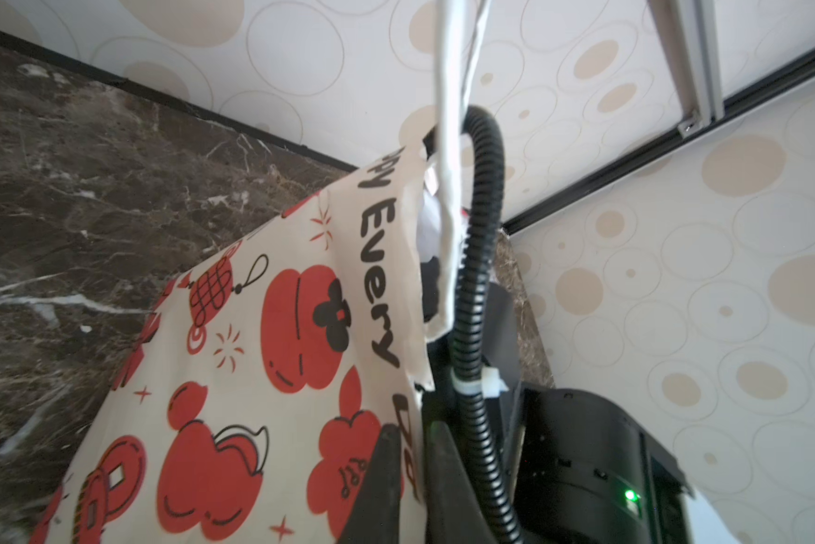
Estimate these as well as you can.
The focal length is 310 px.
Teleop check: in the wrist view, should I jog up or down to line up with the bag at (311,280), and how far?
2.4 cm up.
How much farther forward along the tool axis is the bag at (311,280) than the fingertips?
Around 5.2 cm.
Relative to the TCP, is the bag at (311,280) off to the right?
No.
